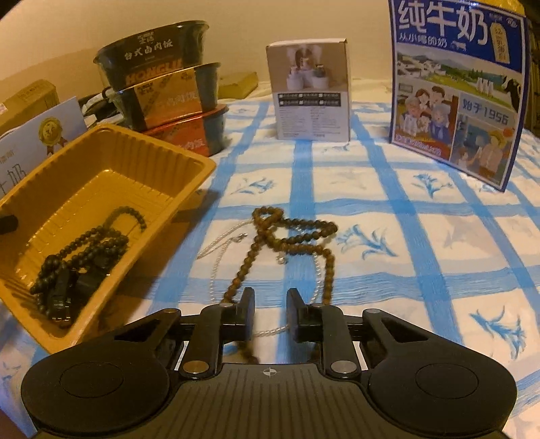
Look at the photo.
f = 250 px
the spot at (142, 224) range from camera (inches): 11.1
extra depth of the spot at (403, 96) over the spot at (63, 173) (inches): 3.0
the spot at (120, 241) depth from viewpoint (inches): 8.9
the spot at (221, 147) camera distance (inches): 18.3
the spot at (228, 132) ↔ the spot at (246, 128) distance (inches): 1.7
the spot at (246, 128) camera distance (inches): 21.9
